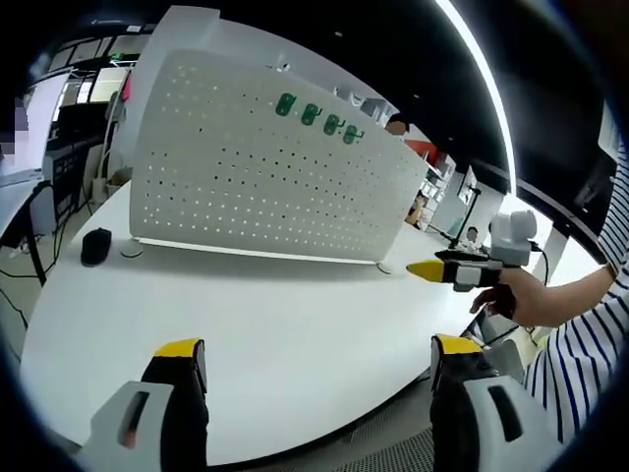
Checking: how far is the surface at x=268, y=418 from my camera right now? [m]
0.162m, roughly.
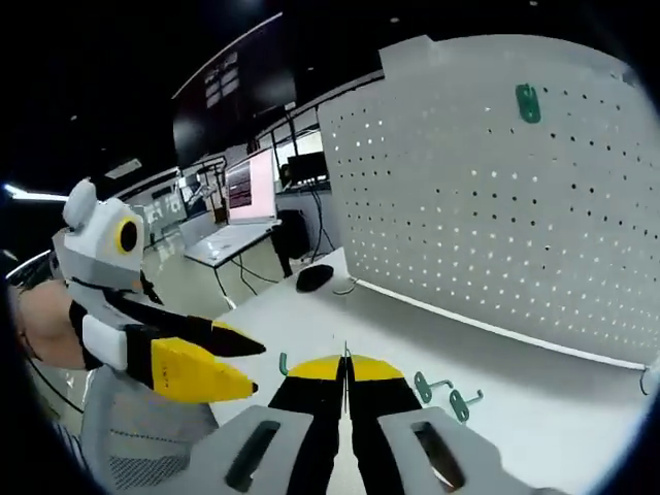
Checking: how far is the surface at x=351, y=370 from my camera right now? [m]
0.090m, roughly.
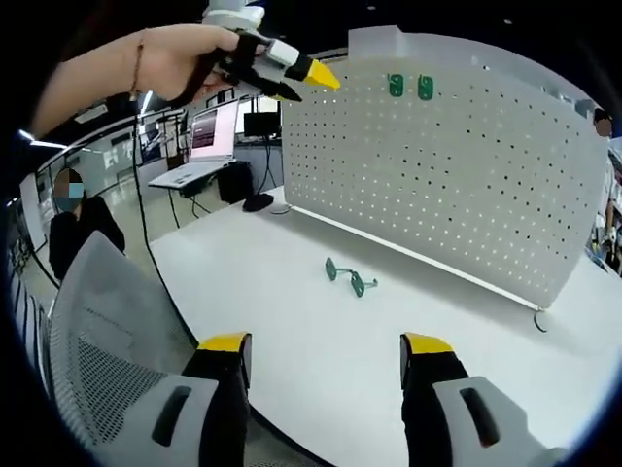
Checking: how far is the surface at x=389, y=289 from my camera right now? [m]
0.312m, roughly.
